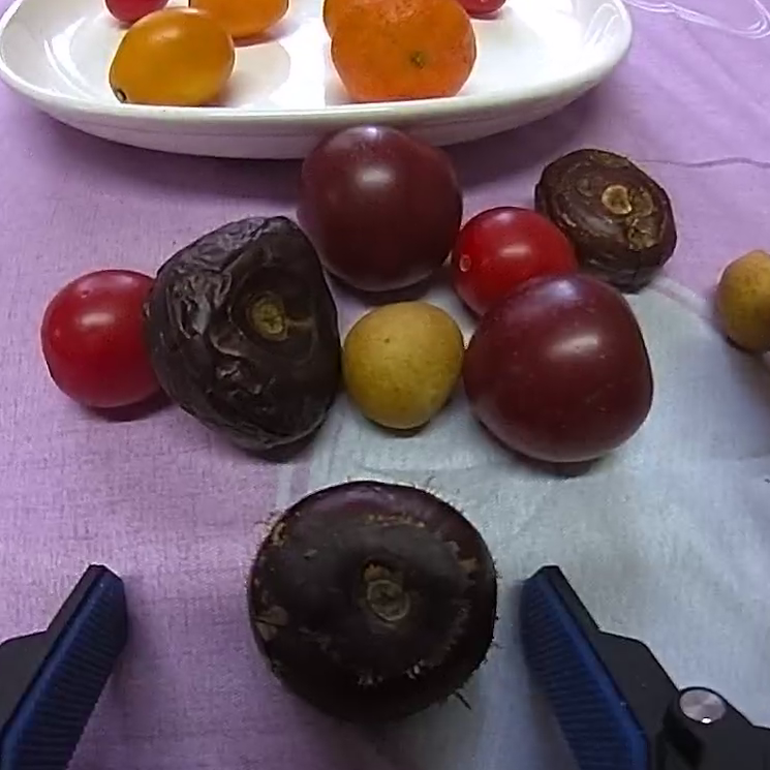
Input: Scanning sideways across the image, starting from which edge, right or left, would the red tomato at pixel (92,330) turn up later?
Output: right
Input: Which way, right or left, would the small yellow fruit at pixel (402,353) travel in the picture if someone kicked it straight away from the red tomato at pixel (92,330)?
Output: right
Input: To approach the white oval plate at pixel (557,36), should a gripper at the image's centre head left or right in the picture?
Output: right
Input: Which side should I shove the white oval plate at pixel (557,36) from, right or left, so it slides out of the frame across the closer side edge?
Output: left
